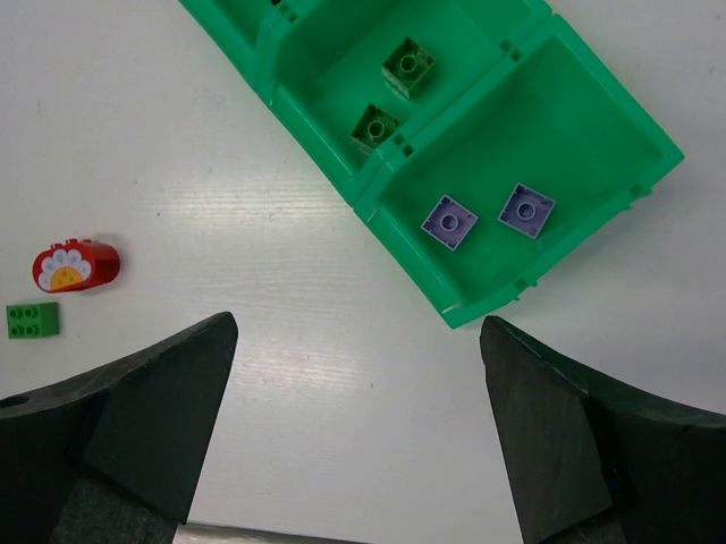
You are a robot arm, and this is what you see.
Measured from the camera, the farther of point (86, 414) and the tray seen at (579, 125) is the tray seen at (579, 125).
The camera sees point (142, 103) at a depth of 0.401m.
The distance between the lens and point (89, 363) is 0.419m.
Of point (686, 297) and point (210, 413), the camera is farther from point (686, 297).
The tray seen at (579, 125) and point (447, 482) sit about 0.298m from each other.
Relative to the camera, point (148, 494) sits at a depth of 0.094m.
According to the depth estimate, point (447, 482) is 0.369m from the camera.
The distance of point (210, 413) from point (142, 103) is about 0.371m.
